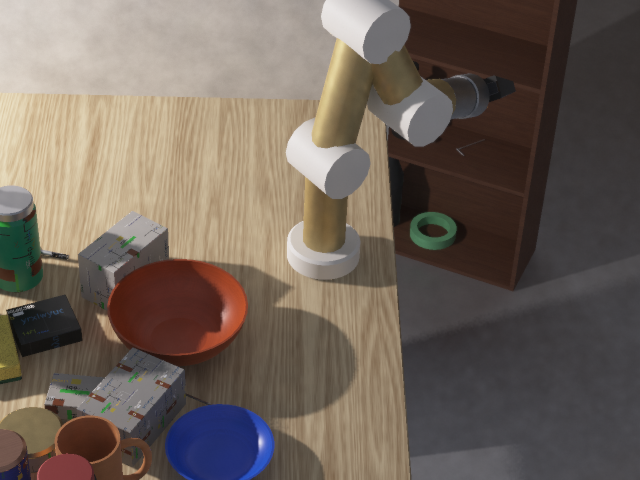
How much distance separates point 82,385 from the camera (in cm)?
199.2

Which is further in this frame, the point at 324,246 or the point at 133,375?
the point at 324,246

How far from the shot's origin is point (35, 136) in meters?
2.422

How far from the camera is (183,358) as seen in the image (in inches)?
78.52

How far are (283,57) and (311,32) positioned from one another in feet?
0.211

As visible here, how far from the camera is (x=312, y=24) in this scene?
2.427 m

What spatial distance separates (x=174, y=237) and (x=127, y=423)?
426 mm

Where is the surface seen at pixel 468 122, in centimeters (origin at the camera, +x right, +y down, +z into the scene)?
(33.1, -26.2, 347.4)

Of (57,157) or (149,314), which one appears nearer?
(149,314)

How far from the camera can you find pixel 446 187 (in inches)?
142.29

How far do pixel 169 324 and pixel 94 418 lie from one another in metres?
0.295

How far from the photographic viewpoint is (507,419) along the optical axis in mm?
3210

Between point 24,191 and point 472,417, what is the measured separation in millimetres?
1391

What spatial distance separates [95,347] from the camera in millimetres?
2080

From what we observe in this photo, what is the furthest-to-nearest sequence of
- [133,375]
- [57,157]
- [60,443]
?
[57,157]
[133,375]
[60,443]

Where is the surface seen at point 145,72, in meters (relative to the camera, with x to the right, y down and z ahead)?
(-0.278, -0.266, 2.483)

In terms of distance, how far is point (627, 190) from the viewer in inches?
149.35
